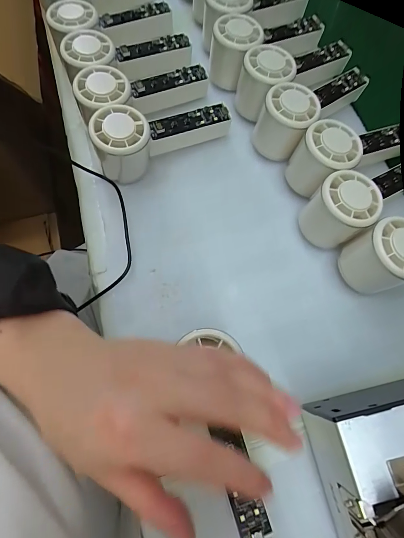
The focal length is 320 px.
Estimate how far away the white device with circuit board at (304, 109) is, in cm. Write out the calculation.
Edges: (258, 153), (356, 67)
Actual size ≈ 14.3 cm
Size in the image = √((356 - 258)² + (153 - 67)²) = 130 px
Distance from the camera = focal length · actual size / size in the image = 320 · 14.3 / 130 = 35.2 cm
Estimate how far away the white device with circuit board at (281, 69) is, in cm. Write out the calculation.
Edges: (236, 111), (348, 47)
Actual size ≈ 15.1 cm
Size in the image = √((348 - 236)² + (111 - 47)²) = 129 px
Distance from the camera = focal length · actual size / size in the image = 320 · 15.1 / 129 = 37.5 cm
